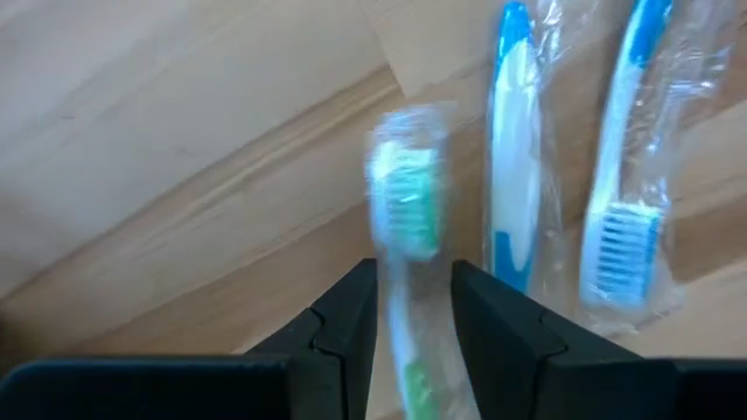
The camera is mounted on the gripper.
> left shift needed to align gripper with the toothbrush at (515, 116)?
No
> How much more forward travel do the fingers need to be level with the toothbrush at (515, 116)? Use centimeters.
About 0.8 centimeters
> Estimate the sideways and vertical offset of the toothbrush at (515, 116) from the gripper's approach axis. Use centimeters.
Right: 2.7 centimeters / up: 4.5 centimeters
